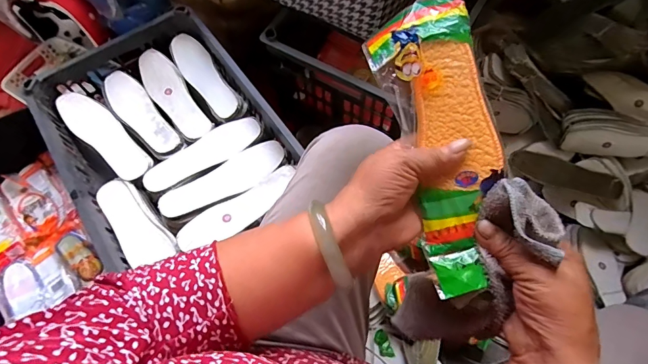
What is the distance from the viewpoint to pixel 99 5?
0.88m

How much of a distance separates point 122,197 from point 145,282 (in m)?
0.42

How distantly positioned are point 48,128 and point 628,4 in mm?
1251

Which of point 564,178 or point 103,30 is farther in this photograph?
point 103,30

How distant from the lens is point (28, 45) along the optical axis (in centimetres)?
103.1

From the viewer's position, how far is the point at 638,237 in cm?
82.1

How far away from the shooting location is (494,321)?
299mm

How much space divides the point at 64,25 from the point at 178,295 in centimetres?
108.6

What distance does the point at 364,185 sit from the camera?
0.30 meters

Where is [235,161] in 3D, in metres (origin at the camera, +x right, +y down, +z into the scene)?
(-0.158, -0.037, 0.690)

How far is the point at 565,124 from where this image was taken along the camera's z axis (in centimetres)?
83.6

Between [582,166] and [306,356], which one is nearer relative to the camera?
[306,356]

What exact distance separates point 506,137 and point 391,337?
1.658 ft

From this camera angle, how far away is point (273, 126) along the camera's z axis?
688 mm

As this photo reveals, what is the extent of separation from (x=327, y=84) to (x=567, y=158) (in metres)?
0.56

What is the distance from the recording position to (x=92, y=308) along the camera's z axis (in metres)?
0.26

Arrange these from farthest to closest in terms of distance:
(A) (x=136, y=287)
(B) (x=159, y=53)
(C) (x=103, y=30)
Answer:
(C) (x=103, y=30), (B) (x=159, y=53), (A) (x=136, y=287)

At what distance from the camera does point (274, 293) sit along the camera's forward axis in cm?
28.9

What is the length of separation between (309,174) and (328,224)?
146 mm

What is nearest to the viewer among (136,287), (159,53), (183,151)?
(136,287)

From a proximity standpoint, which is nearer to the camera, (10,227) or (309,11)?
(309,11)

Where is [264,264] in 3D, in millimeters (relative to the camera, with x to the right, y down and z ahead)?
(-44, 62, 287)

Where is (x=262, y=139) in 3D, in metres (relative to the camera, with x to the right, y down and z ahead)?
(-0.114, -0.079, 0.713)
